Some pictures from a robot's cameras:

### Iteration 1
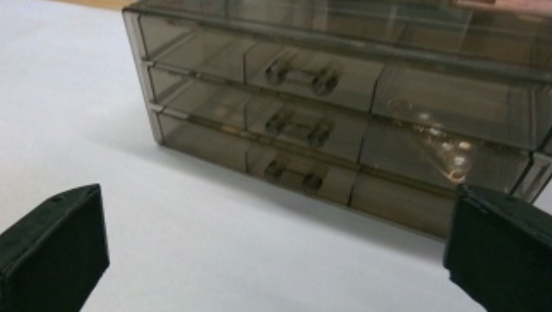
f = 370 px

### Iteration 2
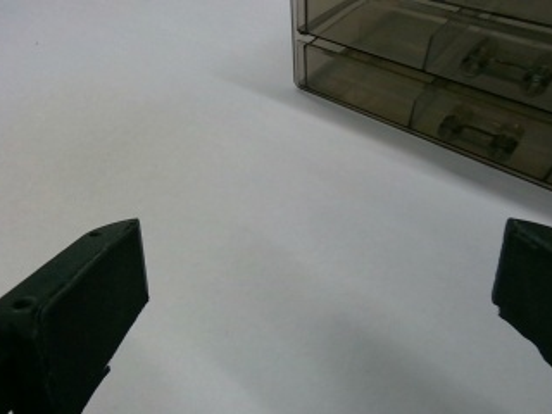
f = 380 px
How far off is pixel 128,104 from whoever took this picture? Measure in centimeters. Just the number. 25.4
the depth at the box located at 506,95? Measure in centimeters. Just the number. 16.3
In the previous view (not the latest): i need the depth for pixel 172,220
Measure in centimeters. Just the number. 22.9
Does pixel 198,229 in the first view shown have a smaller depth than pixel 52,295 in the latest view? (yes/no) No
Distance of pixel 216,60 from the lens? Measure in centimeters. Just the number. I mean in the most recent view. 28.0
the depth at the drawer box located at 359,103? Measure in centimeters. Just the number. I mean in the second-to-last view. 19.2
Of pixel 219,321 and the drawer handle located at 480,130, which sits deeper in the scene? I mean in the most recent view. drawer handle located at 480,130
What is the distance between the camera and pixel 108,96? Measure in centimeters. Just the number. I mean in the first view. 34.1
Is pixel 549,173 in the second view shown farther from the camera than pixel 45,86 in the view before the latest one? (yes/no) No
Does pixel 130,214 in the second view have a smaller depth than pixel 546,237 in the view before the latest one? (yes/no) No
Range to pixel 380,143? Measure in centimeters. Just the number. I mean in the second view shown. 20.8
